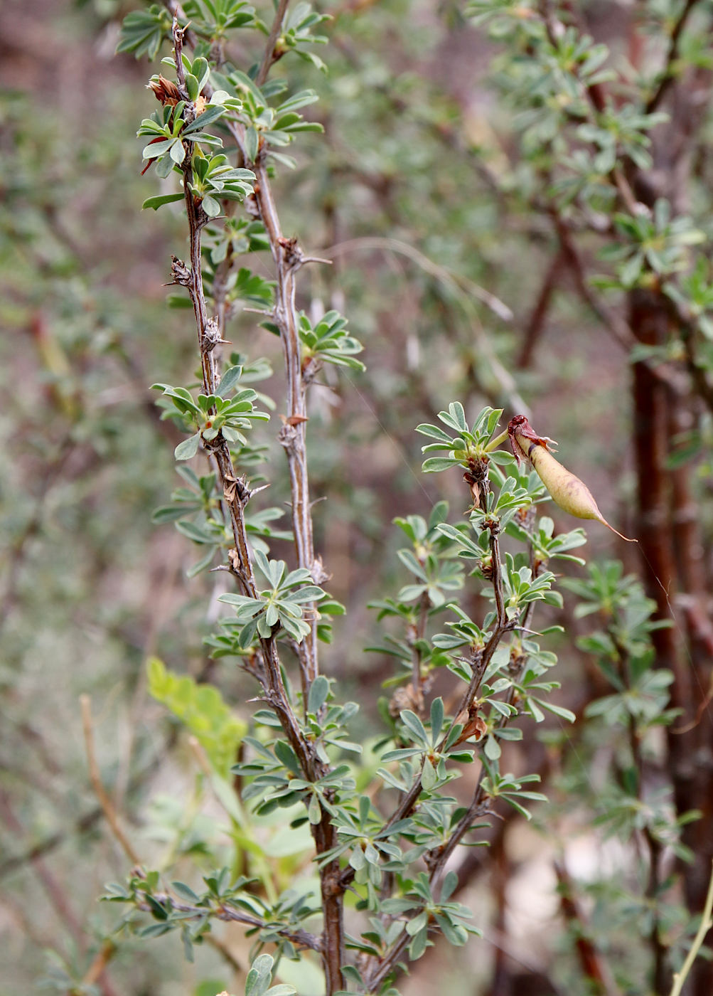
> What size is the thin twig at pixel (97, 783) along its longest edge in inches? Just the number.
2.0
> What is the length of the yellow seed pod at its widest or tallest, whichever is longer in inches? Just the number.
1.3
